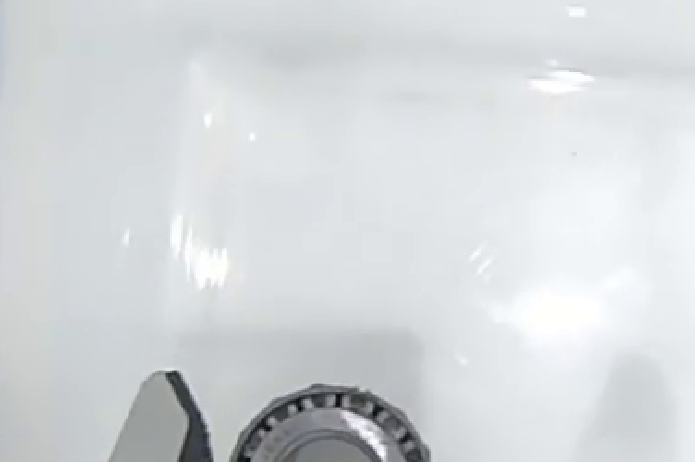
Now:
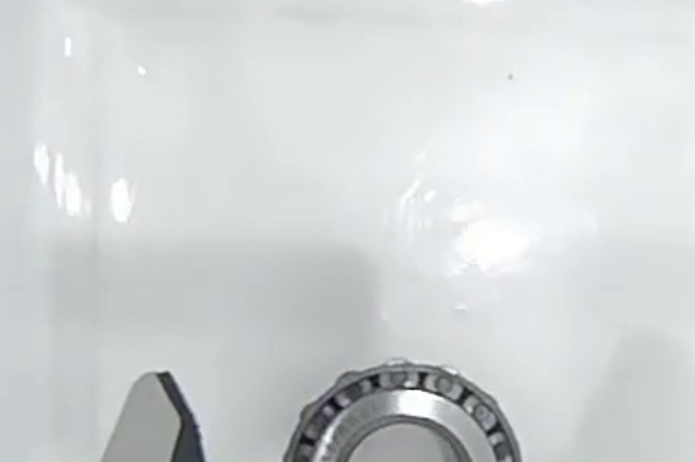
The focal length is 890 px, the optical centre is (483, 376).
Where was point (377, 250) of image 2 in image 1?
[451, 298]
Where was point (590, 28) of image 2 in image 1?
[642, 118]
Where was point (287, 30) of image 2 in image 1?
[387, 112]
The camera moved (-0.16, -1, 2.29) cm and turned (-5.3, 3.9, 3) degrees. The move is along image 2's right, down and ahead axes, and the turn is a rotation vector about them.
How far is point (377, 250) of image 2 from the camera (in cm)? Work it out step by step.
Match in image 1: (451, 298)
Lens distortion: small
Corrected for the turn = (451, 298) rotated by (5.3, -3.9, -3) degrees = (383, 217)
Disparity in y = 217 − 250 = -33 px
Pixels from centre = 217 − 376 = -159 px
Depth = (focal length × move down − pixels from centre × move ahead) / disparity = (890 × (-1) − (-159) × 2.29) / (-33) = (-890 − (-364.11)) / (-33) = -525.89 / (-33) = 15.9 cm
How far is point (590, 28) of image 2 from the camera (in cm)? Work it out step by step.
Match in image 1: (642, 118)
Lens distortion: small
Corrected for the turn = (642, 118) rotated by (5.3, -3.9, -3) degrees = (568, 22)
Disparity in x = 568 − 590 = -22 px
Pixels from centre = 568 − 483 = 85 px
Depth = (focal length × move right − pixels from centre × move ahead) / disparity = (890 × (-0.16) − 85 × 2.29) / (-22) = (-142.4 − 194.65) / (-22) = -337.05 / (-22) = 15.3 cm
